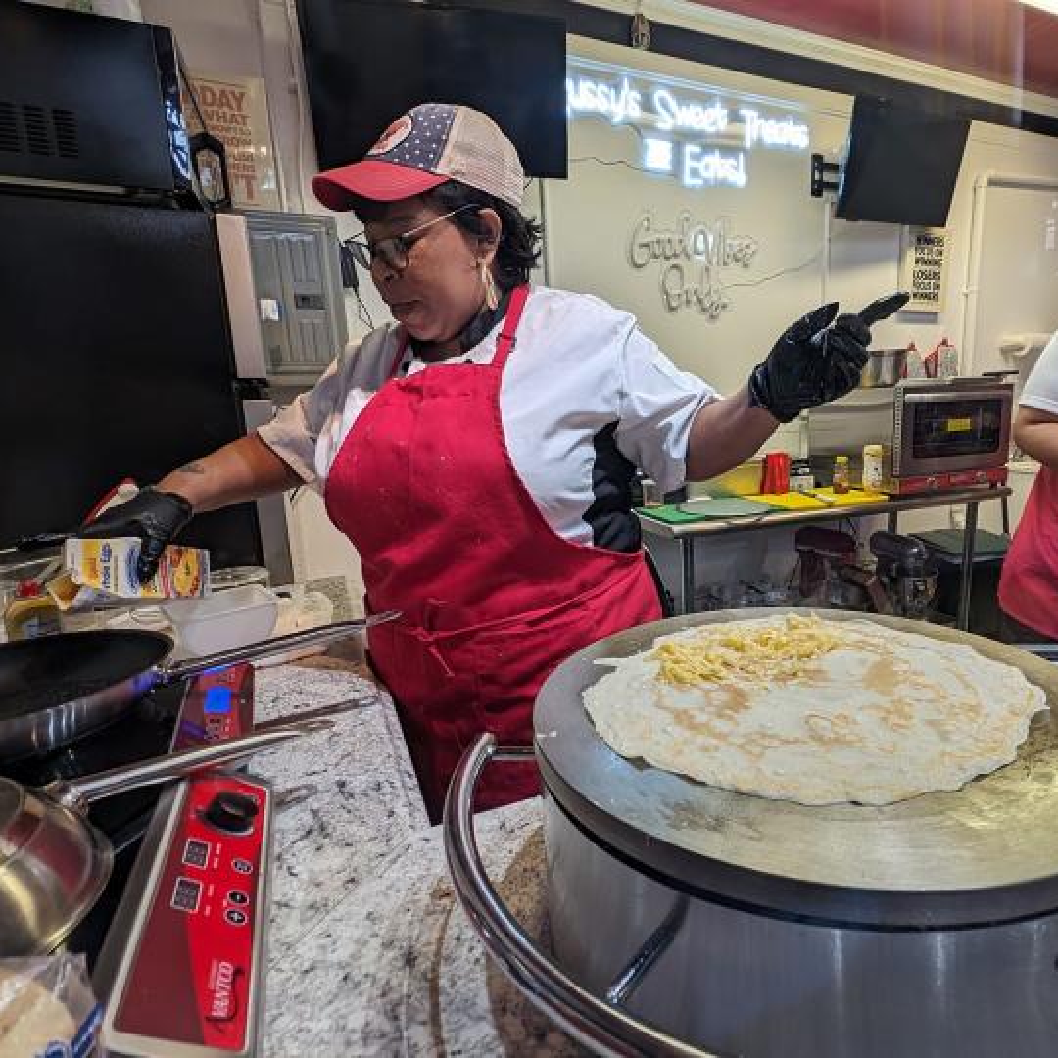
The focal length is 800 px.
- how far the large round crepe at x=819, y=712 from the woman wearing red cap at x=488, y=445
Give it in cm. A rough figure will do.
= 48
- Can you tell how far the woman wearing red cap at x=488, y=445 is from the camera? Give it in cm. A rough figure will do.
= 86
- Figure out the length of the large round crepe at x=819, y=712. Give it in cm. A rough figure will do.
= 30
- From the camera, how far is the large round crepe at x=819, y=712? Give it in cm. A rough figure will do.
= 54
